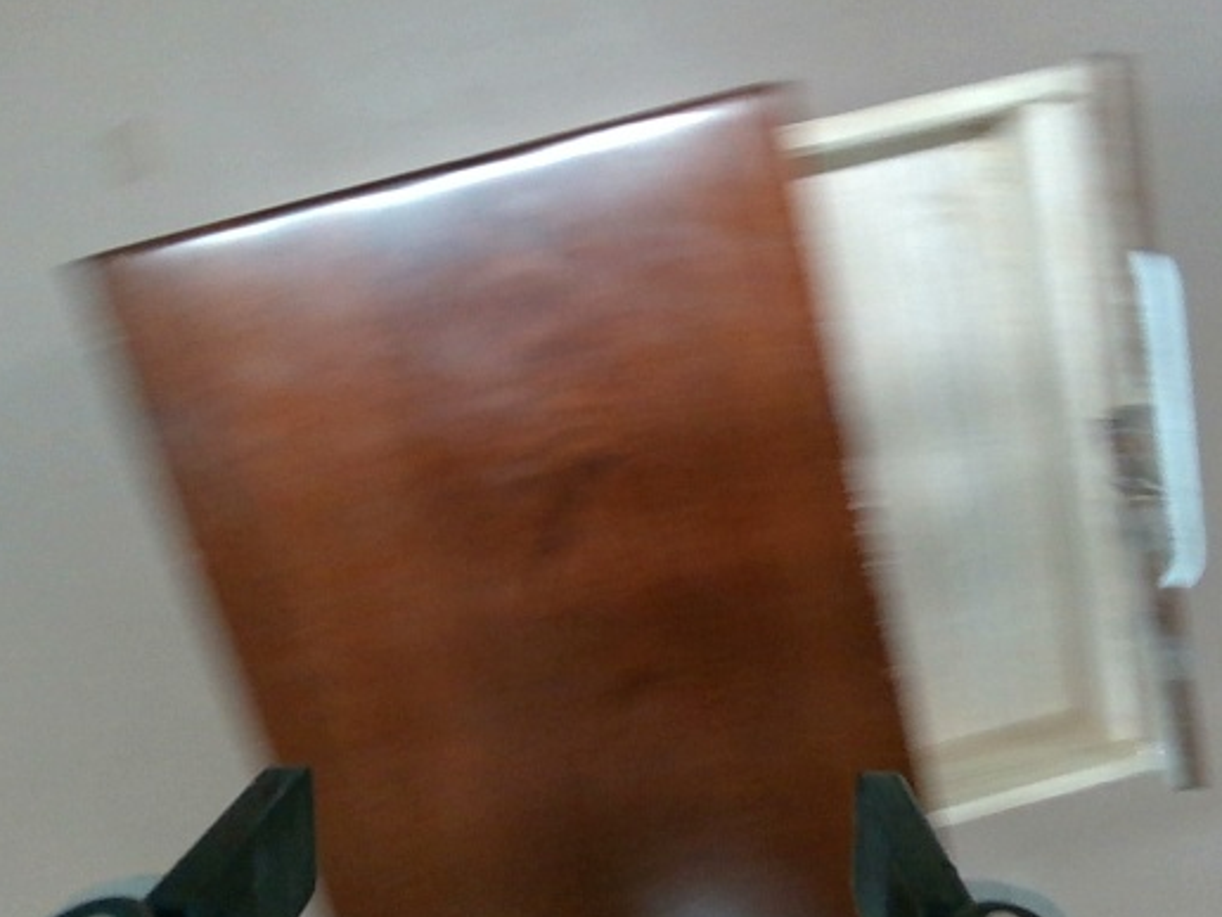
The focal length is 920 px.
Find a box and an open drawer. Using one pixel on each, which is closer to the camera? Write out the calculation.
Box: at (522, 555), depth ≈ 34.9 cm
Open drawer: at (993, 439), depth ≈ 46.6 cm
Depths: 34.9 < 46.6
Closer: box
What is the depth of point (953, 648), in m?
0.49
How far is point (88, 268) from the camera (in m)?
0.32
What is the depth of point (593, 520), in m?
0.35
